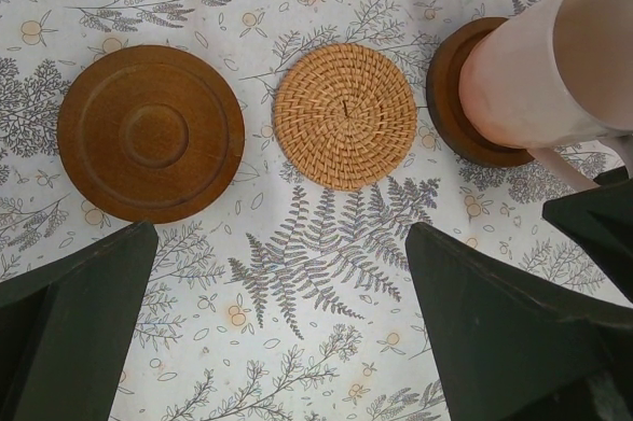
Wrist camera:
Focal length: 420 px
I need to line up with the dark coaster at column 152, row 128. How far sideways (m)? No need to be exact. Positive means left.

+0.08

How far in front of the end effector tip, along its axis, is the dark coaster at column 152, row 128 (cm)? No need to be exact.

11

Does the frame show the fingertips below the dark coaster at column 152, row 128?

yes

